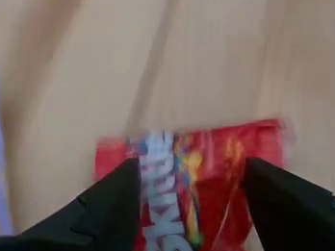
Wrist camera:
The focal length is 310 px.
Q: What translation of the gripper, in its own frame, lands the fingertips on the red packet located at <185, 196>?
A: 0.1 inches left, 0.2 inches down, 0.4 inches back
